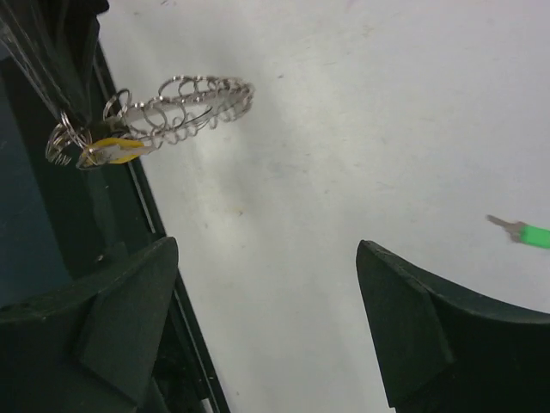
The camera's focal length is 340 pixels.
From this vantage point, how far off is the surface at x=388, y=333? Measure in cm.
The depth is 11.0 cm.

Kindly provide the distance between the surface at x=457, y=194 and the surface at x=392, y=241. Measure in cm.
The distance is about 10.0 cm.

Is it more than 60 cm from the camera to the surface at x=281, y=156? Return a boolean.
False

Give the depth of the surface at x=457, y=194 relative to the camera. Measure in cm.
Maybe 42.5 cm.

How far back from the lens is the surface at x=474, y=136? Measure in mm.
About 424 mm.

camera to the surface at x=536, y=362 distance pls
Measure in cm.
About 5.3 cm.

